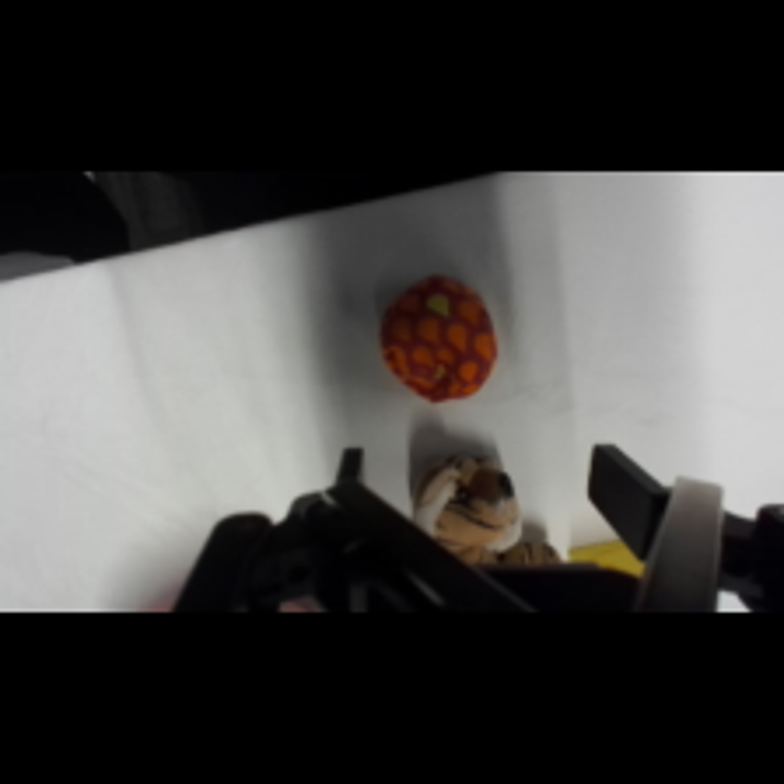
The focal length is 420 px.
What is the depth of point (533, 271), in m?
0.253
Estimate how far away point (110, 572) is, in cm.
28.1
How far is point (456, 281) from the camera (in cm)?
23.1
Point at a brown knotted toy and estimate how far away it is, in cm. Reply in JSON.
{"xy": [467, 502], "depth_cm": 23.0}
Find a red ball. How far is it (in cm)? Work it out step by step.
Pixel: (439, 337)
Opposite edges: (439, 278), (439, 400)
Apparent span = 400 - 278 = 122 px
Real span ≈ 6.6 cm
Distance from the camera = focal length · real span / apparent span = 420 · 6.6 / 122 = 22.7 cm
